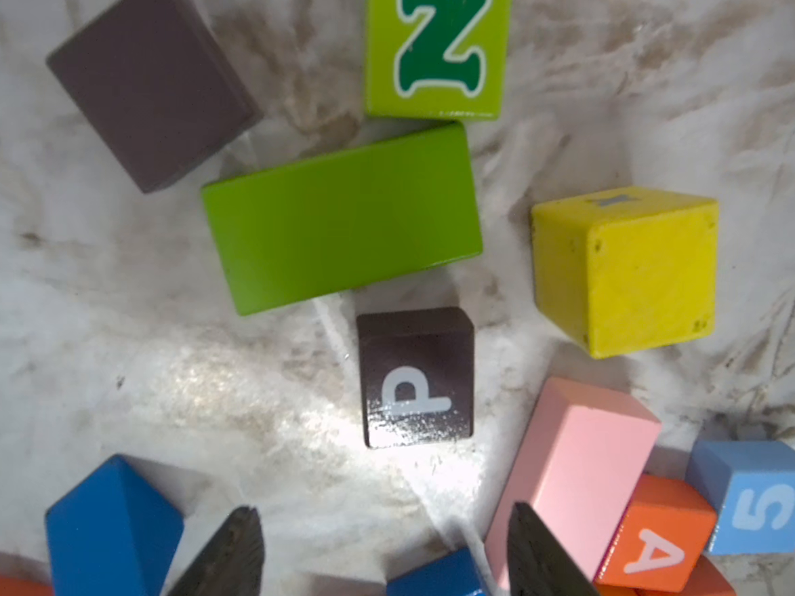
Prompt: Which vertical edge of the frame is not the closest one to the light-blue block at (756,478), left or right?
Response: left

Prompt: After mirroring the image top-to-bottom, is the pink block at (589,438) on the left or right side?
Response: right

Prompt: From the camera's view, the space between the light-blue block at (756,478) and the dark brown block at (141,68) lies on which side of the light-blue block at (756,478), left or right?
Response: left

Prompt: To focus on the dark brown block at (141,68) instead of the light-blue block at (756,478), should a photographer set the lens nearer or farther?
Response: nearer

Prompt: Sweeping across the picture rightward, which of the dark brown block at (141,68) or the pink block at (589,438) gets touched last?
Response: the pink block

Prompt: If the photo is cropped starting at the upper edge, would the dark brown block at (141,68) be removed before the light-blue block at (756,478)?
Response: yes

